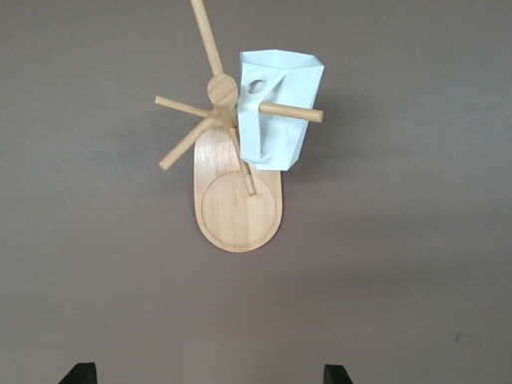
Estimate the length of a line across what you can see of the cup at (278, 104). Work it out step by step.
Real size ≈ 11.4 cm
Endpoints: (275, 170), (282, 51)
Size in the image = √((282 − 275)² + (170 − 51)²) = 119 px
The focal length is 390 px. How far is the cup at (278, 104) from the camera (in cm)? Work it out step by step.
Depth = focal length × real size / size in the image = 390 × 11.4 / 119 = 37.4 cm
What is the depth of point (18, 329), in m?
0.66
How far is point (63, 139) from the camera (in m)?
0.61
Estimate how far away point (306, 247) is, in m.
0.62
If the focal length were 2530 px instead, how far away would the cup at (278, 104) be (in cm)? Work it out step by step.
Depth = focal length × real size / size in the image = 2530 × 11.4 / 119 = 242.4 cm
